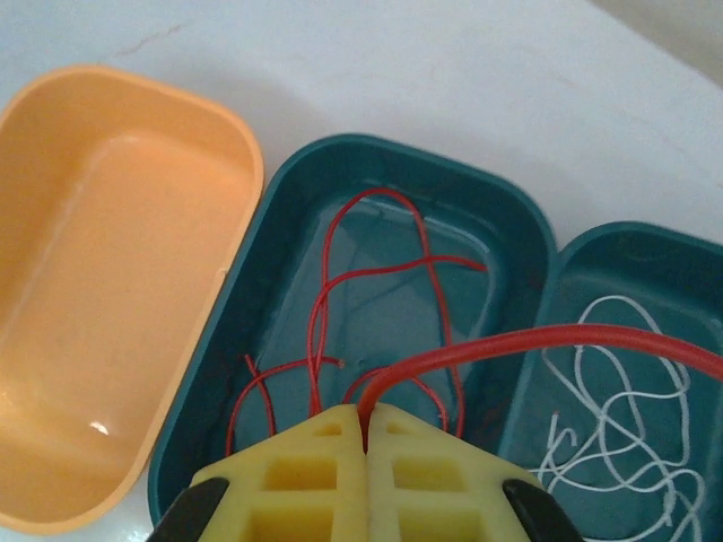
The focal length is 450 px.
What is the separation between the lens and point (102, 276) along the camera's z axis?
11.78 inches

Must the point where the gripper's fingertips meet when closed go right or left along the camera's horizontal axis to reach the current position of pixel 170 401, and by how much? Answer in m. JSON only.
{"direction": "left", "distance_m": 0.097}

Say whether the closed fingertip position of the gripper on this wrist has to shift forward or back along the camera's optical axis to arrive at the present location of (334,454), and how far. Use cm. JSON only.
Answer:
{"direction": "back", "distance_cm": 2.3}

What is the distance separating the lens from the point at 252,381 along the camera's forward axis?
0.28 meters

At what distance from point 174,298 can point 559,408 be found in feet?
0.85

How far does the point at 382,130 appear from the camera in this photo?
0.32 m

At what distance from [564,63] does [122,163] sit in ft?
1.09

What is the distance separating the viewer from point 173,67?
0.33 metres

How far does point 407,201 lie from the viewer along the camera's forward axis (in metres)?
0.29

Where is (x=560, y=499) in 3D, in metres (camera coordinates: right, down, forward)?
(0.123, 0.139, 0.268)

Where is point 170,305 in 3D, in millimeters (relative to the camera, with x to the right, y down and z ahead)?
(-126, 23, 295)

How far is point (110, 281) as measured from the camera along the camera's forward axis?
298mm

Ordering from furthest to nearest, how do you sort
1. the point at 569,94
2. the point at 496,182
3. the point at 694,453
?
1. the point at 569,94
2. the point at 694,453
3. the point at 496,182

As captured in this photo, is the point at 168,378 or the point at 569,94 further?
the point at 569,94

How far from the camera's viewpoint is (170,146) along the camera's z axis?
31.1 cm

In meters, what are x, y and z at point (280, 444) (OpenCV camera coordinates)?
(-0.013, 0.029, 0.074)

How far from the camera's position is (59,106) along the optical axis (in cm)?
27.4

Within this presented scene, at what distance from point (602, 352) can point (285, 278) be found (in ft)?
0.70

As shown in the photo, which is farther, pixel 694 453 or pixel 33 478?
pixel 694 453

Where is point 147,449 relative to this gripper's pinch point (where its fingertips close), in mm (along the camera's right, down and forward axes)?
(-107, 55, 125)

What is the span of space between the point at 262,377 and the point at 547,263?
0.18 metres

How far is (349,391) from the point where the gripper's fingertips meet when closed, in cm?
19.3

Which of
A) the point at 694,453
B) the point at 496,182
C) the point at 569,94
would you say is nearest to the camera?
the point at 496,182

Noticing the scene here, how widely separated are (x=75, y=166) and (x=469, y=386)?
30.4 centimetres

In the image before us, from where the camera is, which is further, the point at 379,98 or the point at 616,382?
the point at 379,98

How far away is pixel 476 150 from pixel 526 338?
0.27 meters

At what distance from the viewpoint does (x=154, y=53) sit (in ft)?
1.10
